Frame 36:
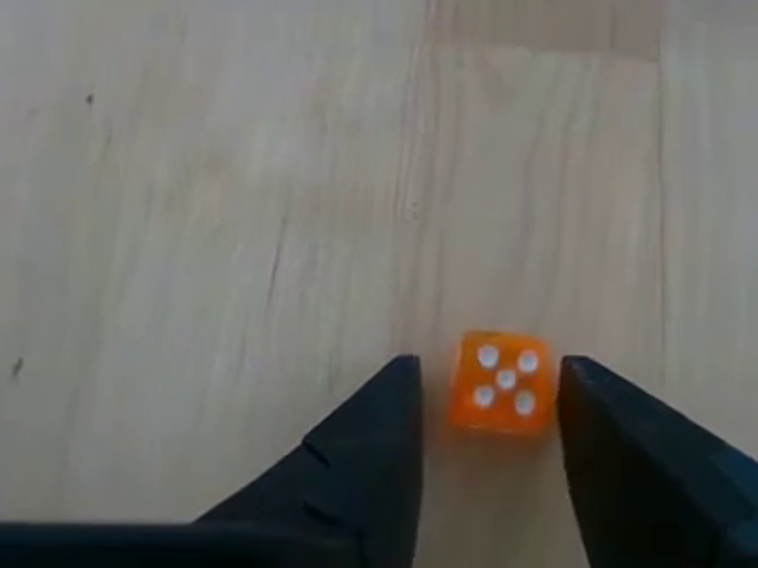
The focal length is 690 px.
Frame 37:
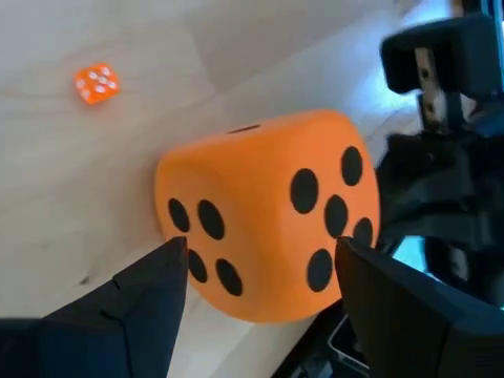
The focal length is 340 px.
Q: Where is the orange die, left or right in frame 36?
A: right
